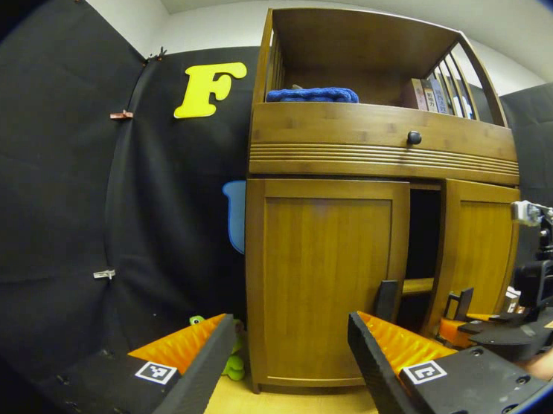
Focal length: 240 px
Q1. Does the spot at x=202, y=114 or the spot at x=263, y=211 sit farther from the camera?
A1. The spot at x=202, y=114.

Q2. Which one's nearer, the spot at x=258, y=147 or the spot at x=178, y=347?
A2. The spot at x=178, y=347.

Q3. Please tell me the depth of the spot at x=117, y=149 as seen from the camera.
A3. 0.807 m.

